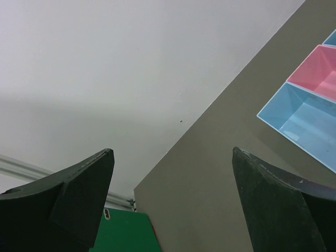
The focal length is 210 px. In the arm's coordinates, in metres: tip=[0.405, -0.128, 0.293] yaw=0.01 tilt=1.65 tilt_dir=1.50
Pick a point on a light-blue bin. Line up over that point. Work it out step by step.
Light-blue bin: at (304, 121)
Spot straight below the gripper: (320, 239)
Offset right in the image: about 0.065 m (measured in the arm's xy plane; from this camera angle, the point appears left of the landing spot)
Offset up in the image: about 0.174 m
Image right, in the arm's axes = (cos(yaw), sin(yaw)) = (cos(0.01), sin(0.01)) = (1.000, 0.010)
Image up, in the arm's axes = (-sin(yaw), cos(yaw)) = (-0.010, 1.000)
Move = offset right * image right + offset up * image up = 0.065 * (1.000, 0.010) + 0.174 * (-0.010, 1.000) = (0.063, 0.175) m
New position = tip + move = (0.405, -0.128) + (0.063, 0.175) = (0.468, 0.047) m
Distance to move = sqrt(0.063^2 + 0.175^2) = 0.186 m
Already lined up (within 0.02 m)? 0.186 >= 0.02, so no
